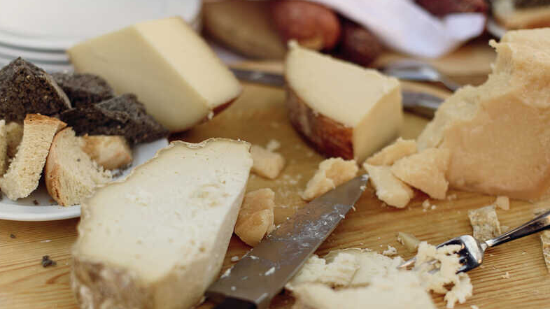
distance from the pale yellow cheese block at pixel (x=161, y=70) to the dark pumpernickel bread at pixel (x=9, y=98) is roughly 0.13 m
Comparing the crusty bread slice at pixel (x=30, y=156) with the pale yellow cheese block at pixel (x=161, y=70) by longest dimension, the larger is the pale yellow cheese block.
From the image, the width of the pale yellow cheese block at pixel (x=161, y=70) is estimated at 0.08 m.
